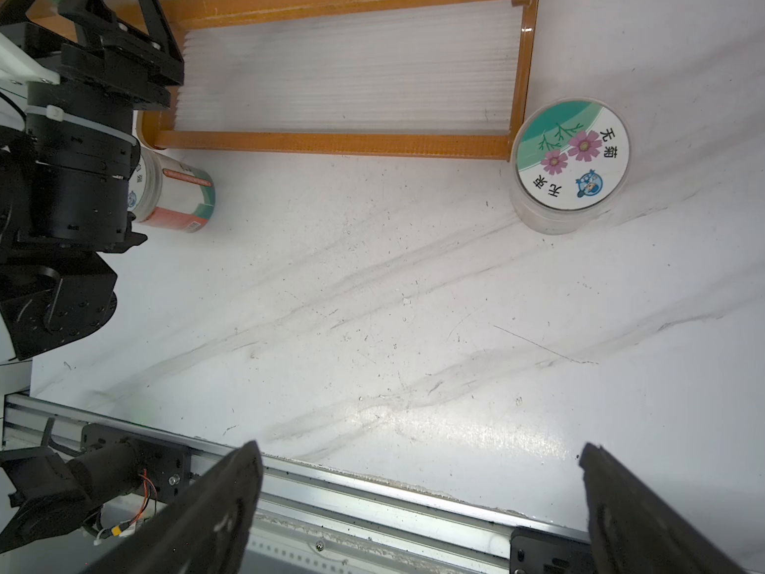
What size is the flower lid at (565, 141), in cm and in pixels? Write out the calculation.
Real size ≈ 7.7 cm
Opposite edges: (548, 107), (596, 203)
Size in pixels = √((596 − 548)² + (203 − 107)²) = 107 px
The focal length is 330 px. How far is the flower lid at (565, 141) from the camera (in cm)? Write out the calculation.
Distance = focal length × real size ÷ size in pixels = 330 × 7.7 ÷ 107 = 23.7 cm
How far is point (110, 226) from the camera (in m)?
0.254
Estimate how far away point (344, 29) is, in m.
0.401
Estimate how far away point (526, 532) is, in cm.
31.4
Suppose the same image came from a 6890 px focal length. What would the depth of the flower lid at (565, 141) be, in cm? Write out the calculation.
Distance = focal length × real size ÷ size in pixels = 6890 × 7.7 ÷ 107 = 495.8 cm
